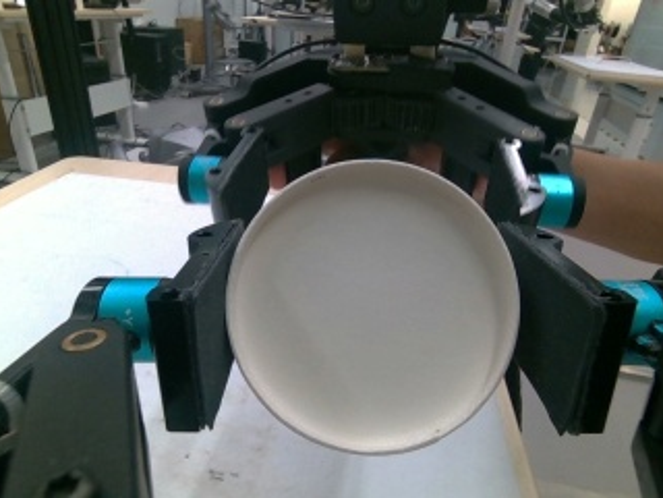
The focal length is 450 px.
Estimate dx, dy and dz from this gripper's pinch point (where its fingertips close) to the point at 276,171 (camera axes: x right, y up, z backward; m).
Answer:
(-0.030, 0.037, -0.060)

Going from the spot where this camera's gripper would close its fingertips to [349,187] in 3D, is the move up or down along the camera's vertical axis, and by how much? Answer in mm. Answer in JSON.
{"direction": "up", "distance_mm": 18}

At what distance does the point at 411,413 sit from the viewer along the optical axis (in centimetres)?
7.6

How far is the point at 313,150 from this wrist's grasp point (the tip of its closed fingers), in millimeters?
80

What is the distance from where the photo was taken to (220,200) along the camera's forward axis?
0.120 metres

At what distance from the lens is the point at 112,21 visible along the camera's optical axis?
231.4 cm

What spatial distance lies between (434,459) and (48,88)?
54.67 inches

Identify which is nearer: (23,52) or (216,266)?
(216,266)

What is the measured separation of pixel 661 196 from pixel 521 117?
0.486 feet

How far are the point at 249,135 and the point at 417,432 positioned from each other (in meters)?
0.102

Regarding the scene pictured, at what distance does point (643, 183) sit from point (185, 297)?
0.880ft

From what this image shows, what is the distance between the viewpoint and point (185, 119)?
3.155m

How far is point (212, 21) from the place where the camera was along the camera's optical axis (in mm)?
4072

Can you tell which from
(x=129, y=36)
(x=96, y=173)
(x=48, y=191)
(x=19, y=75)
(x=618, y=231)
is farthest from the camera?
(x=129, y=36)

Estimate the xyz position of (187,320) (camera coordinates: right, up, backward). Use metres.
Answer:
(-0.022, -0.011, -0.070)

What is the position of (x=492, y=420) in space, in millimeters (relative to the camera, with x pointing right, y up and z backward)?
(102, -109, -286)

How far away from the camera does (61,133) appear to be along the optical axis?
1.265 metres

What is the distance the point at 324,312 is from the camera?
0.255 feet

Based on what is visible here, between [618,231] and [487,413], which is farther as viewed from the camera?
[487,413]

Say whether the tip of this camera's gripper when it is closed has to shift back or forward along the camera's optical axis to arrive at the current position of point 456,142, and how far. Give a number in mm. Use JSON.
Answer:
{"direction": "forward", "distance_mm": 49}

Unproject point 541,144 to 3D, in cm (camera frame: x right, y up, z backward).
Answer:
(6.4, 3.2, -13.6)

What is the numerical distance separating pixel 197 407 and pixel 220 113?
113 mm

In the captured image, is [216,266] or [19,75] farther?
[19,75]

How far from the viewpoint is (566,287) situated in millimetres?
74

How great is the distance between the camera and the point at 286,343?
0.254 ft

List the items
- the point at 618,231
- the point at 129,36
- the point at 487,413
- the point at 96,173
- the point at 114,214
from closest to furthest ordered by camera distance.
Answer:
1. the point at 618,231
2. the point at 487,413
3. the point at 114,214
4. the point at 96,173
5. the point at 129,36

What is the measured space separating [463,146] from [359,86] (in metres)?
0.046
